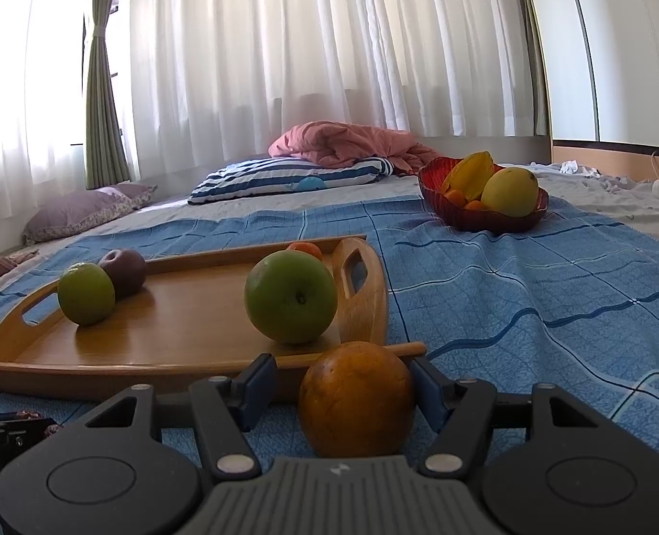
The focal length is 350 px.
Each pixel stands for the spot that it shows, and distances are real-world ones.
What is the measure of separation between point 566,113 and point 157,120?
6.573 ft

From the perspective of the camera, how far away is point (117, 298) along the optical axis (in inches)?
13.25

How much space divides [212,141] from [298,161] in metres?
0.703

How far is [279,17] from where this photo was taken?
1.435 meters

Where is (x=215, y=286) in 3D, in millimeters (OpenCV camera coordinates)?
(-115, 19, 349)

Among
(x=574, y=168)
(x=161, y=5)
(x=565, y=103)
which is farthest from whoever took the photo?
(x=161, y=5)

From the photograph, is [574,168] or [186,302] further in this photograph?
[574,168]

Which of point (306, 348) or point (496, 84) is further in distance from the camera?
point (496, 84)

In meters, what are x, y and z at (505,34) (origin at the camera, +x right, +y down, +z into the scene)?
(0.914, -1.242, 1.417)

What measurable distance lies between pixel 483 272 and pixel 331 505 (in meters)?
0.294

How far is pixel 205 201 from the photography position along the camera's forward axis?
123.3 centimetres

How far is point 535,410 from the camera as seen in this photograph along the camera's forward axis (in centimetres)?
7.0

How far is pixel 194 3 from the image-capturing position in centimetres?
138.1

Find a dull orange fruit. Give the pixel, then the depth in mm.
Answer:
(355,399), 110 mm

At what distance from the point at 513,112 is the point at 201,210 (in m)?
1.577

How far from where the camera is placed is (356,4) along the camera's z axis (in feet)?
4.661

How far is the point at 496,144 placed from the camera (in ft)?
5.346

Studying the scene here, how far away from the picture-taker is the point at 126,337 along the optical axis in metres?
0.260
